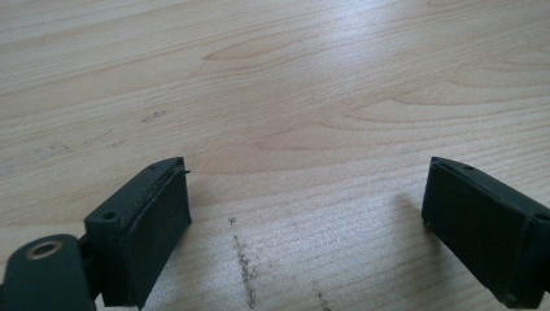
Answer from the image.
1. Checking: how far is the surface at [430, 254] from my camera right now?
roughly 9 centimeters
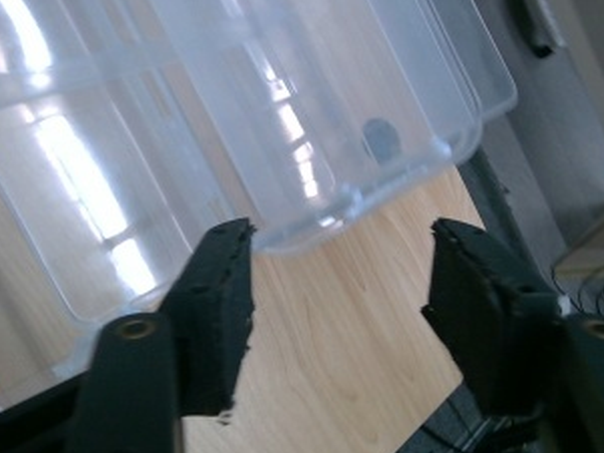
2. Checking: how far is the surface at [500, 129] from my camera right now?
roughly 145 centimeters
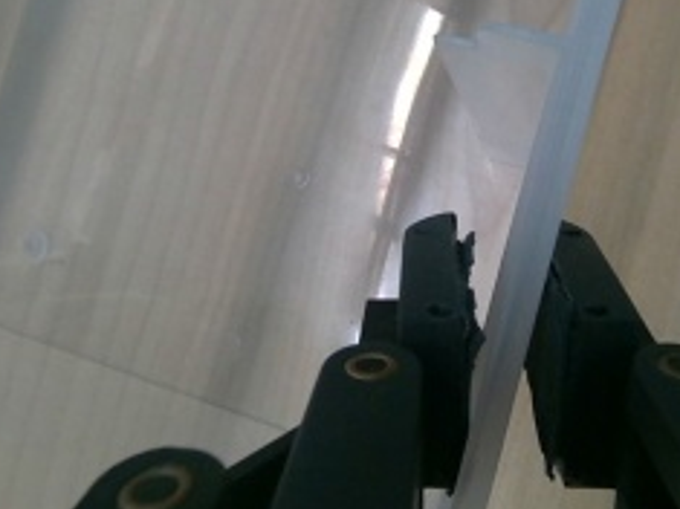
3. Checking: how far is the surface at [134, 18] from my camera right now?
roughly 21 centimeters
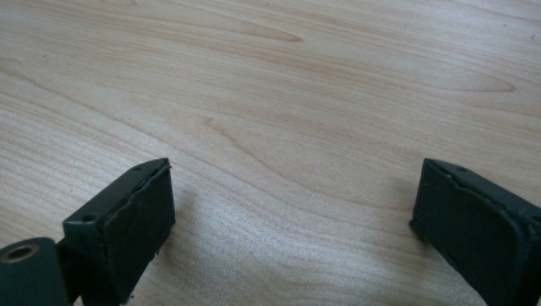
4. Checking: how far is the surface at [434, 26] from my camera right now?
roughly 14 centimeters
